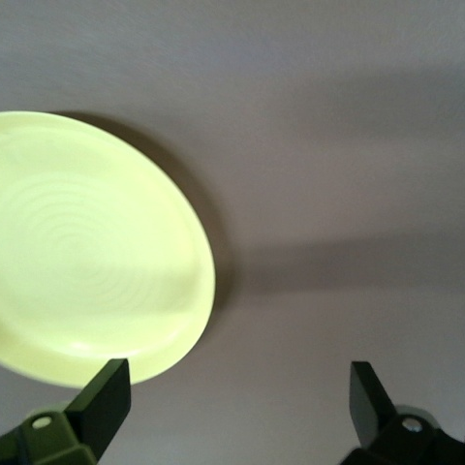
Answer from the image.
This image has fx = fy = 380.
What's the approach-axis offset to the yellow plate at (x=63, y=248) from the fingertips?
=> 79 millimeters
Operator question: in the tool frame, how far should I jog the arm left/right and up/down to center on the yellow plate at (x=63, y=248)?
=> left by 119 millimeters / up by 42 millimeters
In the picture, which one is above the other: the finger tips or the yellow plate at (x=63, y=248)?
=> the yellow plate at (x=63, y=248)
